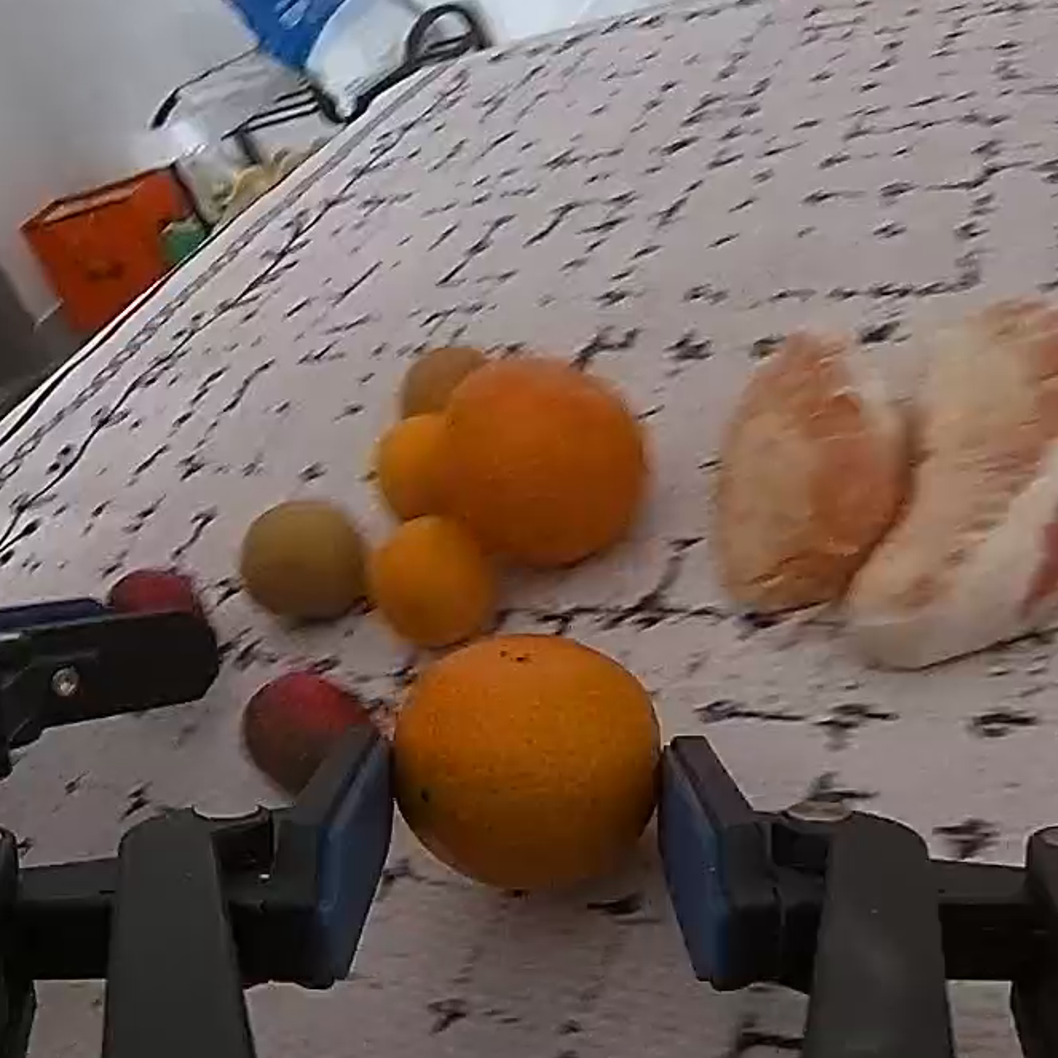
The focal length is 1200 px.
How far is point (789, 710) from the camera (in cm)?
18.6
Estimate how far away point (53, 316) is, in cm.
270.7
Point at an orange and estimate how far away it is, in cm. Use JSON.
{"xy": [527, 760], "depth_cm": 12.9}
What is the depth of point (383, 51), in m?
1.852
